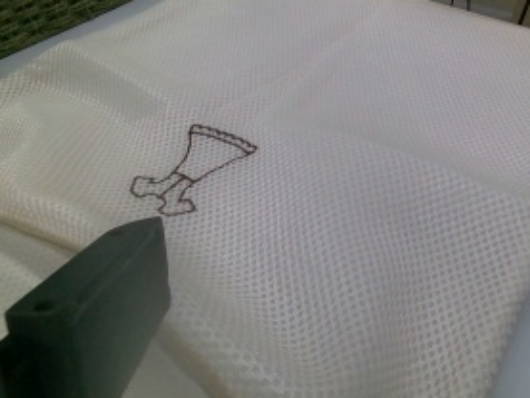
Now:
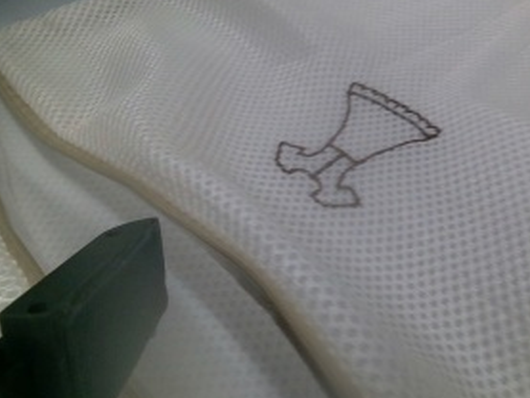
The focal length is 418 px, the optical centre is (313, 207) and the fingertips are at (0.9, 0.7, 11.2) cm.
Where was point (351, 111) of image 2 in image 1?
[191, 146]
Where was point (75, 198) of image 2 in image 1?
out of view
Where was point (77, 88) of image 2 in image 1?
out of view
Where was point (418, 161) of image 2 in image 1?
[240, 171]
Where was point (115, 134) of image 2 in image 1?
out of view
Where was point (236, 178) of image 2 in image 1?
[96, 207]
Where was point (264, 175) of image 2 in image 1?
[120, 201]
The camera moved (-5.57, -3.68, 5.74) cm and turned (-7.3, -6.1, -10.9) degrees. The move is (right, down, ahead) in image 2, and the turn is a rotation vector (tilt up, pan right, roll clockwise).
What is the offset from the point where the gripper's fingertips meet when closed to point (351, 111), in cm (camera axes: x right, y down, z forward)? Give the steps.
Match in image 1: (191, 146)
Lens distortion: small
Without the rotation = (191, 146) rotated by (7.3, 6.1, 10.9) degrees = (254, 74)
Disparity in x = 254 − 351 = -97 px
Pixels from centre = 254 − 313 = -59 px
Depth = (focal length × move right − pixels from centre × move ahead) ÷ disparity = (418 × (-5.57) − (-59) × 5.74) ÷ (-97) = (-2328.26 − (-338.66)) ÷ (-97) = -1989.6 ÷ (-97) = 20.5 cm
Right of the camera = (x − centre x) × depth ÷ focal length = (351 − 313) × 20.5 ÷ 418 = 1.9 cm
Down from the camera = (y − centre y) × depth ÷ focal length = (111 − 207) × 20.5 ÷ 418 = -4.7 cm
From the fingertips = (right, down, depth) − fingertips = (1.9, -4.7, 20.5) − (0.9, 0.7, 11.2) = (1.0, -5.4, 9.3) cm
If I closed now, would that point be between the fingertips? no
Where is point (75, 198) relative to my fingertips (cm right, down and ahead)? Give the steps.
Match in image 1: out of view, so can't triangulate
Estimated depth ≈ 16.7 cm
Right of the camera = (x − centre x) × depth ÷ focal length = (75 − 313) × 16.7 ÷ 418 = -9.5 cm
Down from the camera = (y − centre y) × depth ÷ focal length = (198 − 207) × 16.7 ÷ 418 = -0.4 cm
From the fingertips = (right, down, depth) − fingertips = (-9.5, -0.4, 16.7) − (0.9, 0.7, 11.2) = (-10.4, -1.1, 5.5) cm
If I closed now, would that point be between the fingertips? no
